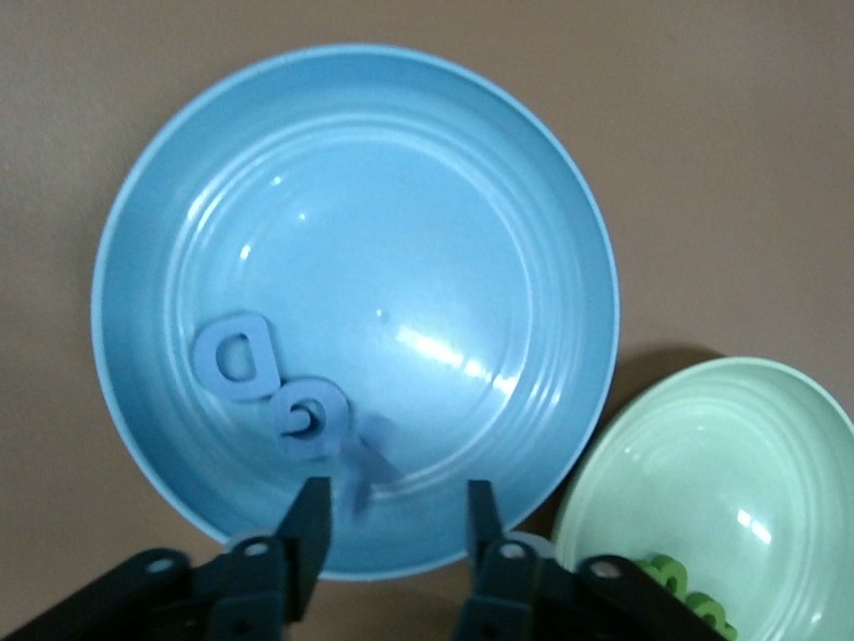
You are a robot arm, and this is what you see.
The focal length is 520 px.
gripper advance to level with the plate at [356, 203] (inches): 2.0
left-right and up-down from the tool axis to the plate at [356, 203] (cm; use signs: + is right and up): -1.9, 10.7
